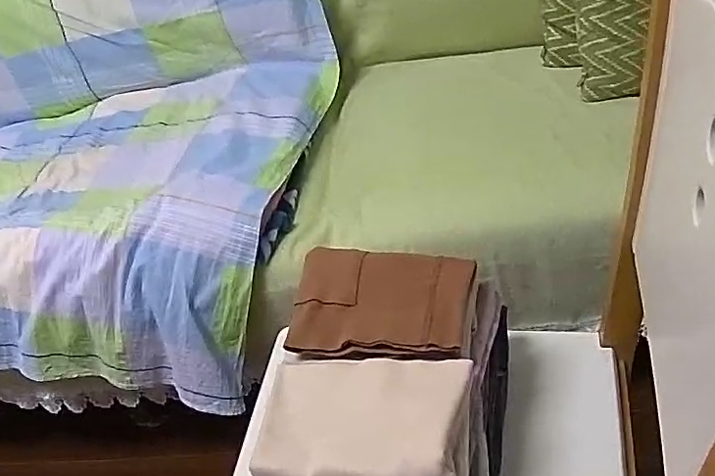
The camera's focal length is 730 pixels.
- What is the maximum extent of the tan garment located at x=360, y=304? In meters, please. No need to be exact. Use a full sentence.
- Based on the photo, the length of the tan garment located at x=360, y=304 is estimated at 0.16 m.
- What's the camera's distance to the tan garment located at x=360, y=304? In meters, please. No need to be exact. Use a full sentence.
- From the lens, the tan garment located at x=360, y=304 is about 0.64 m away.
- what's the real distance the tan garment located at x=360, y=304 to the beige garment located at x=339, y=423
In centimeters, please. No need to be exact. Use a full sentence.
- Taking depth into account, the tan garment located at x=360, y=304 and the beige garment located at x=339, y=423 are 12 cm apart.
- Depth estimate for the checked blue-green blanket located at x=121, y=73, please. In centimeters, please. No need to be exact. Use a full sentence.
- Measured from the camera, the checked blue-green blanket located at x=121, y=73 is 144 cm away.
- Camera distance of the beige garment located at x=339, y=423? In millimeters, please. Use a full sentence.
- The depth of the beige garment located at x=339, y=423 is 584 mm.
